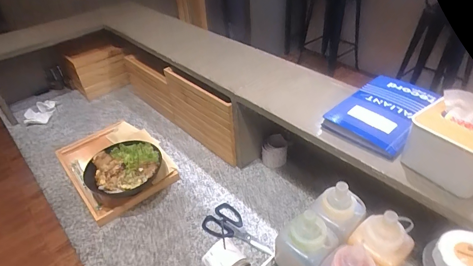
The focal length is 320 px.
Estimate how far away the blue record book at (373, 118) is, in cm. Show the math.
Edge pixels: (324, 114), (400, 152)
True size ≈ 16.2 cm
Size in pixels = √((400 - 324)² + (152 - 114)²) = 85 px
Depth = focal length × true size / size in pixels = 320 × 16.2 / 85 = 61.0 cm
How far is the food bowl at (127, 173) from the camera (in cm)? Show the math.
Edge pixels: (83, 170), (158, 170)
True size ≈ 19.1 cm
Size in pixels = 158 - 83 = 75 px
Depth = focal length × true size / size in pixels = 320 × 19.1 / 75 = 81.5 cm
